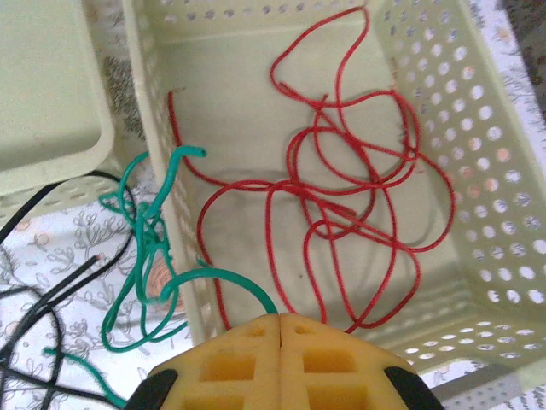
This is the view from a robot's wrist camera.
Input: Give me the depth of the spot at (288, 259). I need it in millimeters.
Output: approximately 236 mm
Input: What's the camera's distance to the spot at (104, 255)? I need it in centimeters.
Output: approximately 22 cm
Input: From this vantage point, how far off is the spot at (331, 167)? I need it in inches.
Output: approximately 10 in
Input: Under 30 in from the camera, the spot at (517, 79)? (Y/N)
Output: Y
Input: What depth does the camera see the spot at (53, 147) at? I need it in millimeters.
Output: approximately 225 mm
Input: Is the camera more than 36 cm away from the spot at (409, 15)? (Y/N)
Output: N
